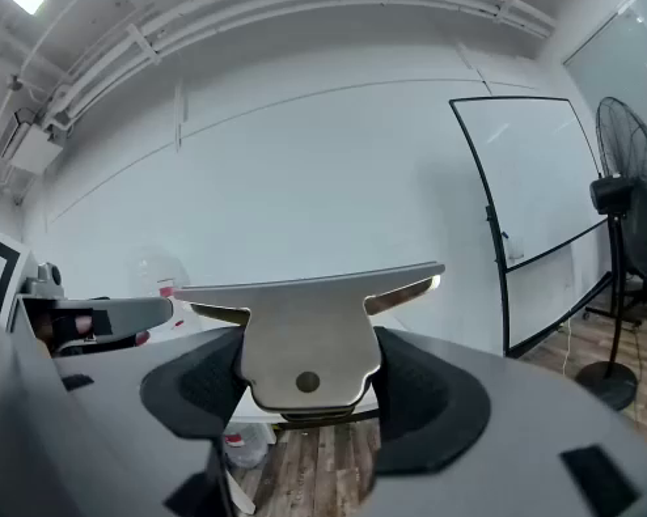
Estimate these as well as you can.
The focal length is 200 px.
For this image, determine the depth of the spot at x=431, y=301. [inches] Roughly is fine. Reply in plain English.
In camera coordinates, the spot at x=431, y=301 has a depth of 44 inches.
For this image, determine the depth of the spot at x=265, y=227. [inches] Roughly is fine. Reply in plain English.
In camera coordinates, the spot at x=265, y=227 has a depth of 44 inches.
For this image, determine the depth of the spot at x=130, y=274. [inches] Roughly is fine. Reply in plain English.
In camera coordinates, the spot at x=130, y=274 has a depth of 44 inches.
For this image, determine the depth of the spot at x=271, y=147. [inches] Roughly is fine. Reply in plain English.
In camera coordinates, the spot at x=271, y=147 has a depth of 42 inches.
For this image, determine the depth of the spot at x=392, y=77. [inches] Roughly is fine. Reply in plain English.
In camera coordinates, the spot at x=392, y=77 has a depth of 40 inches.
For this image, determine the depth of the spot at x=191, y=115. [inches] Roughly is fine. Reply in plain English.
In camera coordinates, the spot at x=191, y=115 has a depth of 42 inches.
